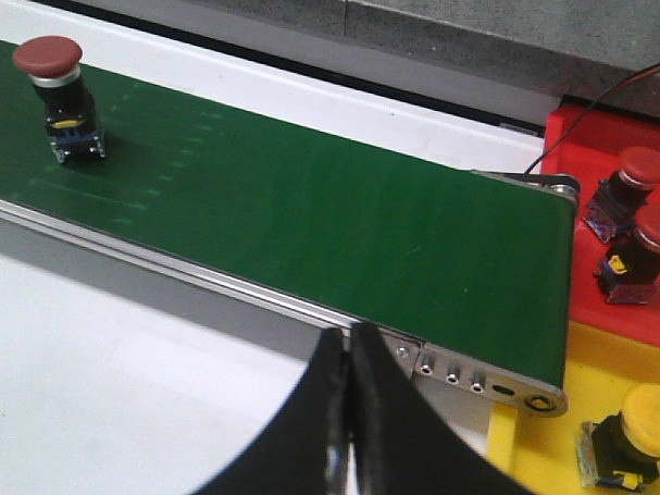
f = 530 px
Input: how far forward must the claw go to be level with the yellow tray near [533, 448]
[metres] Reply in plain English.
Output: Along the tool axis, the yellow tray near [533, 448] sits beyond the tool tip by 0.163 m.
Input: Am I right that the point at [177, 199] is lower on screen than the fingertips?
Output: No.
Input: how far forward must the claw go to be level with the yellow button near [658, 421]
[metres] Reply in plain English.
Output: Along the tool axis, the yellow button near [658, 421] sits beyond the tool tip by 0.117 m.
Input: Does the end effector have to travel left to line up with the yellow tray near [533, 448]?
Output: no
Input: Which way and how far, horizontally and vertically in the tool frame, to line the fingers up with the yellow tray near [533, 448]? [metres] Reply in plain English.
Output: To center the yellow tray near [533, 448] on the tool axis, the gripper moves 0.111 m to the right and 0.174 m down.
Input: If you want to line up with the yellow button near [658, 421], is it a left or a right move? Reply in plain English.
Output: Compared with the jaws, the yellow button near [658, 421] is off to the right.
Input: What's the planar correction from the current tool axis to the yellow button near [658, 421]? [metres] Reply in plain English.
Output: To line the gripper up with the yellow button near [658, 421] in its own frame, it should move 0.150 m to the right and 0.114 m down.
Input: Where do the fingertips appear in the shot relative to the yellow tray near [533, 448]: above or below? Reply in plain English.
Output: The fingertips appear above the yellow tray near [533, 448] in the shot.
